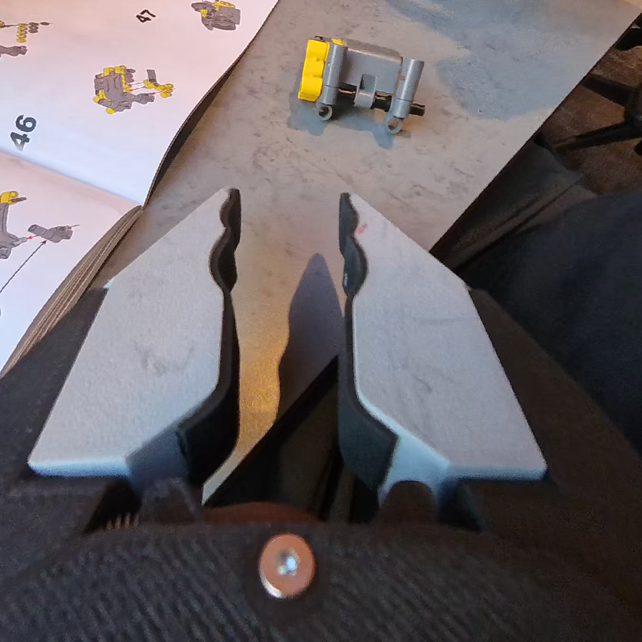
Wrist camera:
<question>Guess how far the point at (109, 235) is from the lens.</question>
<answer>14.3cm</answer>
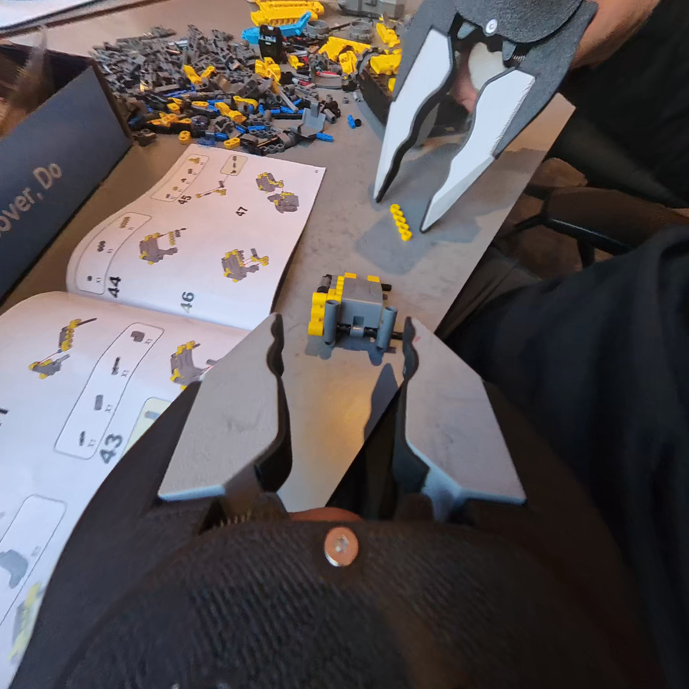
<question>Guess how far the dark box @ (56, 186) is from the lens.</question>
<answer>19.5cm</answer>
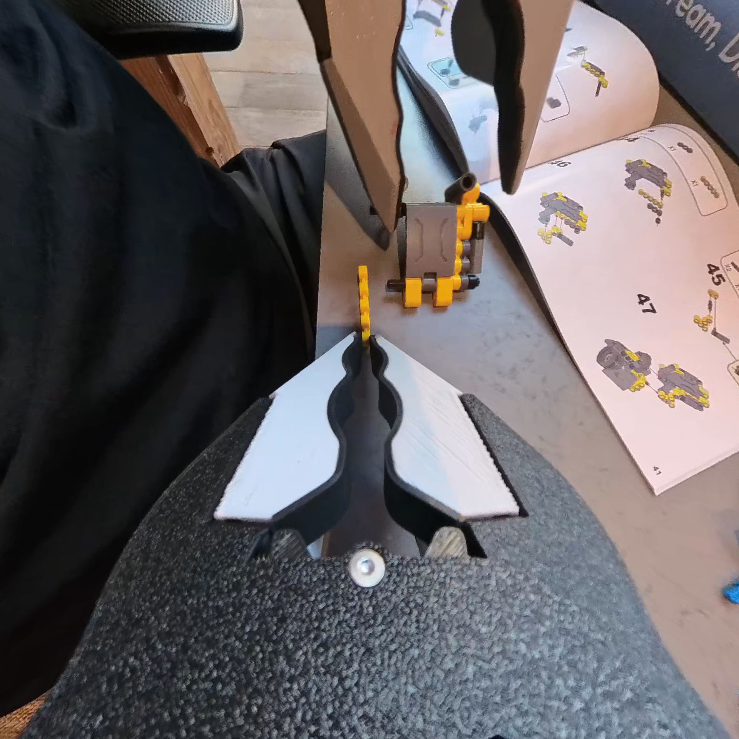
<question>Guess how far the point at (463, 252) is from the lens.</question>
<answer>15.6cm</answer>
